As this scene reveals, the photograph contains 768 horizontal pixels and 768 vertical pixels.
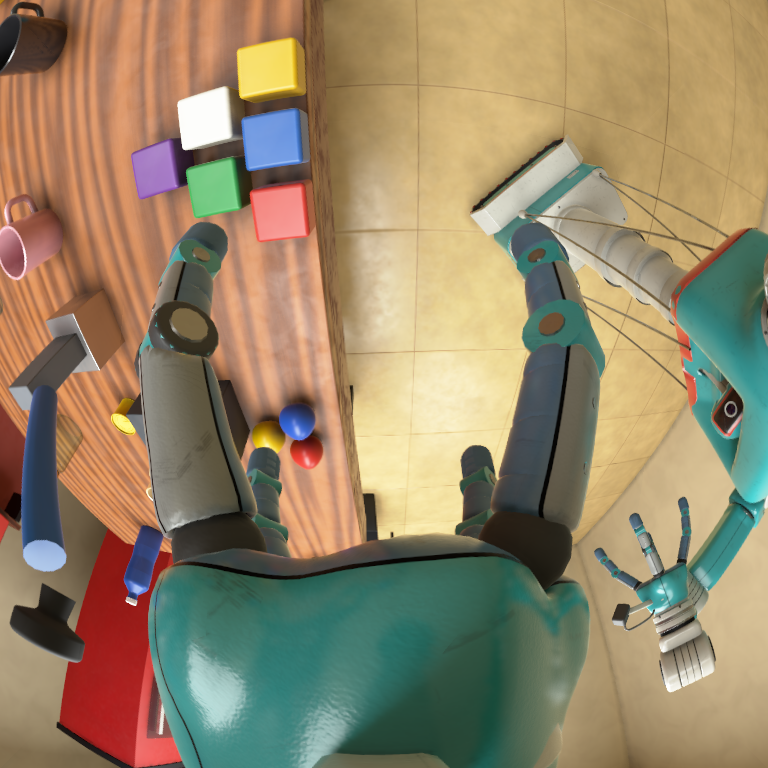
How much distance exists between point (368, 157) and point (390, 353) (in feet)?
2.740

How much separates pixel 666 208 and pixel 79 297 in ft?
6.584

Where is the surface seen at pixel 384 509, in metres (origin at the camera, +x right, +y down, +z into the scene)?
(0.004, 0.929, 2.381)

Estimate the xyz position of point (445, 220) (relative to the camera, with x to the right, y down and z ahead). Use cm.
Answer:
(22.7, -60.4, 113.1)

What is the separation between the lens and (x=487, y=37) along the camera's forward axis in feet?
2.189

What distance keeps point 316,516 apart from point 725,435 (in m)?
0.866

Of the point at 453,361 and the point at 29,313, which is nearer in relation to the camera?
the point at 29,313

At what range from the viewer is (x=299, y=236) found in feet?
1.056

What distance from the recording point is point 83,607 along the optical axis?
3.365ft

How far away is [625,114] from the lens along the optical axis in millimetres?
781

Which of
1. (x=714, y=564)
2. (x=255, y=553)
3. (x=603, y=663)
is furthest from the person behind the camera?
(x=603, y=663)

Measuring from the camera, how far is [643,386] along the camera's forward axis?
1.704 meters

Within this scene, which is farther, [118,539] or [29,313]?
[118,539]

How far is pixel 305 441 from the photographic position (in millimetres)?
550

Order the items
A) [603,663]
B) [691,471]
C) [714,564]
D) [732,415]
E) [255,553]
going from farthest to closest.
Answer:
[603,663] > [691,471] > [714,564] > [732,415] > [255,553]

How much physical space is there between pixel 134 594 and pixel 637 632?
3.767m

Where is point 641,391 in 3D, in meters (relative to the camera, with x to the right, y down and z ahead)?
(1.658, 0.048, 1.731)

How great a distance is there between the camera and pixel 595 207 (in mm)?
858

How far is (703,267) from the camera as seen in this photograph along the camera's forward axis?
1.036ft

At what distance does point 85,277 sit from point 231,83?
36.0 cm

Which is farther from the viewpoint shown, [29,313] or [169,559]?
[169,559]

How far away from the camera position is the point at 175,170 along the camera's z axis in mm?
258

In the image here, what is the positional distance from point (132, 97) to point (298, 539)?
3.363 feet
